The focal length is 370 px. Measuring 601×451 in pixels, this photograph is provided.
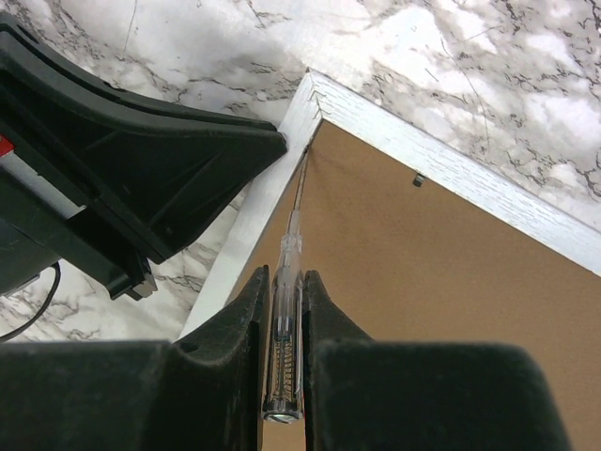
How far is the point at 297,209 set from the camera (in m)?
0.20

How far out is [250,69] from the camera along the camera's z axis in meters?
0.21

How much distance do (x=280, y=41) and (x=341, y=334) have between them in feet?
0.57

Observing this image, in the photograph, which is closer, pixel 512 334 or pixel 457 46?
pixel 457 46

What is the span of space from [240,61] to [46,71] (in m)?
0.11

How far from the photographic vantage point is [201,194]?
168mm

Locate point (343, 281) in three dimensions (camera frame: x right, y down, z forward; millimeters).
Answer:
(24, 32, 221)

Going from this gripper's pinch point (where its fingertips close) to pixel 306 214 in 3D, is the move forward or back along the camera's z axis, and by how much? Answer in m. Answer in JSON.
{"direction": "forward", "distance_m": 0.062}

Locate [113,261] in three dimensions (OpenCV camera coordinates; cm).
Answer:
(-7.2, 1.3, 13.8)

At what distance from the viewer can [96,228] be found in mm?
135

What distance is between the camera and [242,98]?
0.21 meters

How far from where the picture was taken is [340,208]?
0.674 ft

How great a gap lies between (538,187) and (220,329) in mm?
192

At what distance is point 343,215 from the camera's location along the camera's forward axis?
0.677ft

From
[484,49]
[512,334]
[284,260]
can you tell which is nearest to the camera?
[284,260]

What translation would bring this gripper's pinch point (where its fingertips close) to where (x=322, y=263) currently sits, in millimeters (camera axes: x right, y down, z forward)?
(17, 1, 71)

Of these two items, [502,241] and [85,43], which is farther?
[85,43]

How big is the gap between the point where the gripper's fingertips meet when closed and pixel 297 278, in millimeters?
17

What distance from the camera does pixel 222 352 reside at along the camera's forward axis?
2.71 inches

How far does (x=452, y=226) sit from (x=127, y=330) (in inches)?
9.78

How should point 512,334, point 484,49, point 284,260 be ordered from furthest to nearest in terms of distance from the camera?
point 512,334, point 484,49, point 284,260

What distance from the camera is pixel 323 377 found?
0.03 metres

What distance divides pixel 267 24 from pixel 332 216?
0.11 m

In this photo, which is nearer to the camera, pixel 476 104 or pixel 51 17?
pixel 476 104

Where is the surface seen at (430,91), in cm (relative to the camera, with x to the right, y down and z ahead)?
(6.7, -7.3, 19.4)

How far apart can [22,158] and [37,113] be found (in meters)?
0.01

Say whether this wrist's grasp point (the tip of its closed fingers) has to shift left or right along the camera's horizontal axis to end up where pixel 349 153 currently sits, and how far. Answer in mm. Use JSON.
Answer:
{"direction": "right", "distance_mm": 30}
